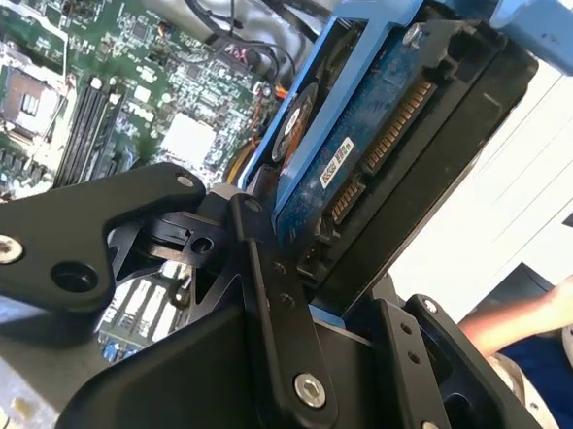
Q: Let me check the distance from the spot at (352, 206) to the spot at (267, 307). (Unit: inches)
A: 1.5 inches
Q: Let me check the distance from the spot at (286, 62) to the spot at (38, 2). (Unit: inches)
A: 9.5 inches
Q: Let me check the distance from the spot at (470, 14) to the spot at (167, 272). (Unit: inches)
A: 18.7 inches
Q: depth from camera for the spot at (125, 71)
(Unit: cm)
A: 38.9 centimeters
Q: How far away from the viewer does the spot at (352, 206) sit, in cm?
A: 10.3 centimeters
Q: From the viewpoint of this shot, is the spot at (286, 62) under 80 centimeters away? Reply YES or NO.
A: YES
